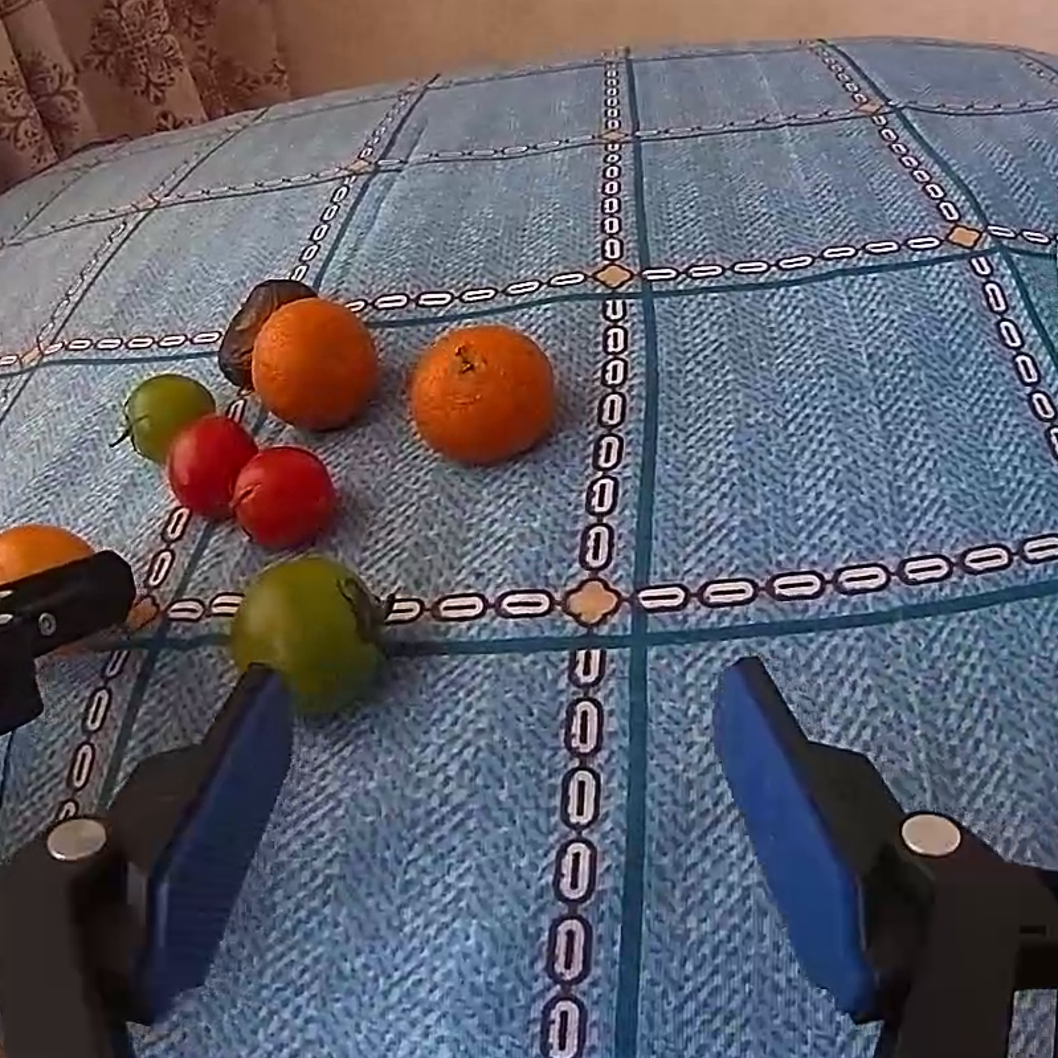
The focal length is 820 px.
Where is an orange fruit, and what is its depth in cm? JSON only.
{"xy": [485, 383], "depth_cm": 20.9}
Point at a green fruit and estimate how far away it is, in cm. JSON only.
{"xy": [309, 621], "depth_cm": 16.6}
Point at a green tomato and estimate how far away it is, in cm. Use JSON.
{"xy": [162, 407], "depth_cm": 24.2}
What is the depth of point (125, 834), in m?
0.07
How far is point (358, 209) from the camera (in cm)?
34.8
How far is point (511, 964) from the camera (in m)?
0.13
